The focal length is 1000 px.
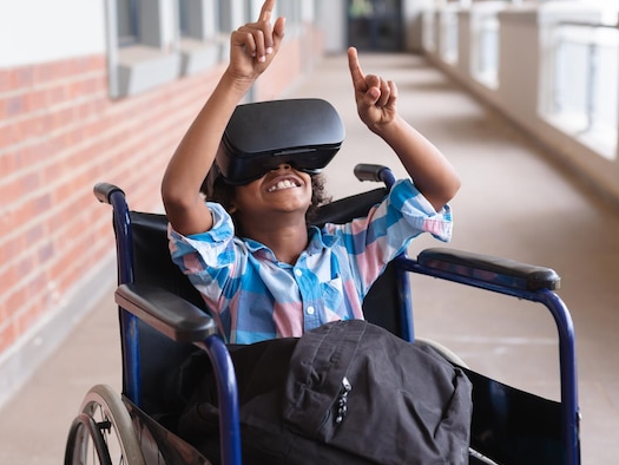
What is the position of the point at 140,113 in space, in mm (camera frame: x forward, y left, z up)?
(4463, 756, 531)

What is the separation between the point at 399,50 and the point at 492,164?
57.9ft

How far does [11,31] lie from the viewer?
288 centimetres

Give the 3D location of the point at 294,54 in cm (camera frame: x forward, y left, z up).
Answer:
(1278, 20, 228)

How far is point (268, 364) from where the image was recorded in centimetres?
146

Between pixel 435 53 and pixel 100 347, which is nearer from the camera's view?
pixel 100 347

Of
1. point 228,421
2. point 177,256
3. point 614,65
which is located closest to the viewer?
point 228,421

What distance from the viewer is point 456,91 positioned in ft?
40.8

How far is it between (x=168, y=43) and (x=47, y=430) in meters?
2.90

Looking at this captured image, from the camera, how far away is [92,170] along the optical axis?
3.69 m

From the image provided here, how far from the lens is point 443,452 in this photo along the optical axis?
1.41 meters

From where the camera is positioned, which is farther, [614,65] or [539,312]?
[614,65]

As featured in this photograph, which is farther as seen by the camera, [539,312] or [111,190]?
[539,312]

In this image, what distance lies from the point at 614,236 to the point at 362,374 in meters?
3.43

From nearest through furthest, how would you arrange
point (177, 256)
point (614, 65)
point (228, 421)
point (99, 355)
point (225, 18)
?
point (228, 421), point (177, 256), point (99, 355), point (614, 65), point (225, 18)

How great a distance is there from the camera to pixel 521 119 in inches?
338

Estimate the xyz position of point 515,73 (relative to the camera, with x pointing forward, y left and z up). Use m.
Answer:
(8.95, -1.85, 1.42)

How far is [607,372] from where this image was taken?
291 centimetres

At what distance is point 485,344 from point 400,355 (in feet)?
5.64

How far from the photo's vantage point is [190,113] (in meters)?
5.71

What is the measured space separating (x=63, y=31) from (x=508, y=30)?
6.70 meters

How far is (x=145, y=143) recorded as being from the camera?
4.58 metres

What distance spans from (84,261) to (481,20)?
9.64 meters
